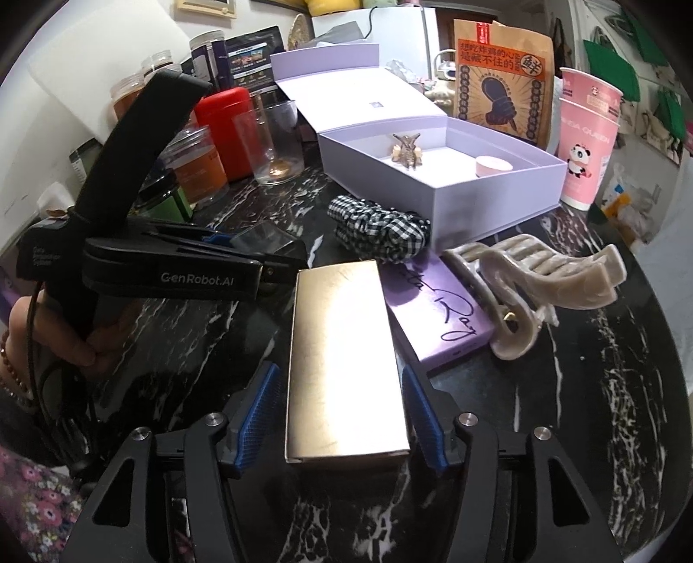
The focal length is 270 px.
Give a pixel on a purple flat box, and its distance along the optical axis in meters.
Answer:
(442,315), 0.140 meters

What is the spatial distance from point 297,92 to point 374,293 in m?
0.402

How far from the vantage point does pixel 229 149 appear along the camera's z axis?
339 mm

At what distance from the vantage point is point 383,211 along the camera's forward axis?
0.157 metres

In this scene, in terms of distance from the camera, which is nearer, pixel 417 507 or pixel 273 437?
pixel 417 507

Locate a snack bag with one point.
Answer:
[503, 82]

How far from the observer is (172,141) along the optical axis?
0.860ft

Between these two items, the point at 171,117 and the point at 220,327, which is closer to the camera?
the point at 171,117

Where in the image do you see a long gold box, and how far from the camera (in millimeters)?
(346,368), 103 millimeters

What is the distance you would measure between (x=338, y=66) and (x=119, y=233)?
524 millimetres

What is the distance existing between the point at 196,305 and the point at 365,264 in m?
0.145

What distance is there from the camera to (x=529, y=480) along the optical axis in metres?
0.047

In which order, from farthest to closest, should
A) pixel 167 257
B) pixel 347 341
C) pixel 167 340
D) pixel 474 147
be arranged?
pixel 474 147, pixel 167 340, pixel 347 341, pixel 167 257

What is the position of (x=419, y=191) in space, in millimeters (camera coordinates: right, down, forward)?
(54, -71, 168)

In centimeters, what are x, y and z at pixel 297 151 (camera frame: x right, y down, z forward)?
(-5.9, -19.5, 31.9)

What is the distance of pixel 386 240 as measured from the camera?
14.4cm

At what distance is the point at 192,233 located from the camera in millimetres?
170

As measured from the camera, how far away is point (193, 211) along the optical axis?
33.1 cm

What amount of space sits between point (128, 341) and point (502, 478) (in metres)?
0.286

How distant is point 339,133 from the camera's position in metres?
0.304
